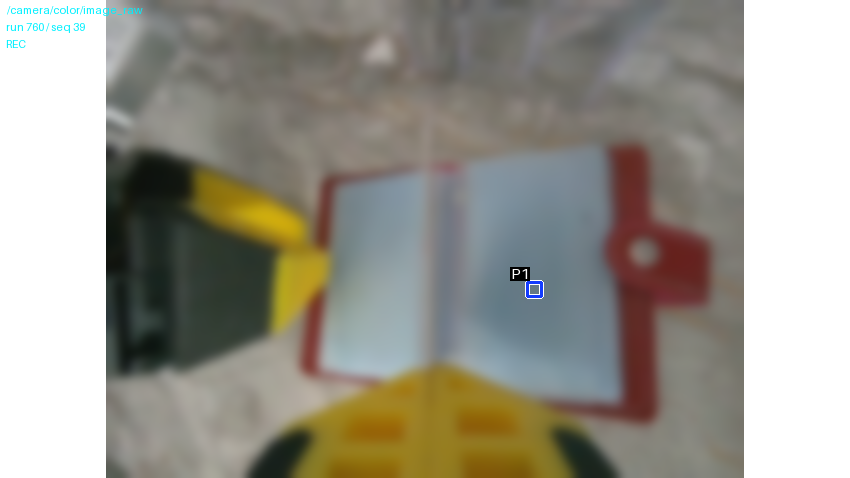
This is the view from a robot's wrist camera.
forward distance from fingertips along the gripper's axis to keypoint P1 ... 2.2 inches
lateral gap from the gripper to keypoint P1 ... right by 1.6 inches
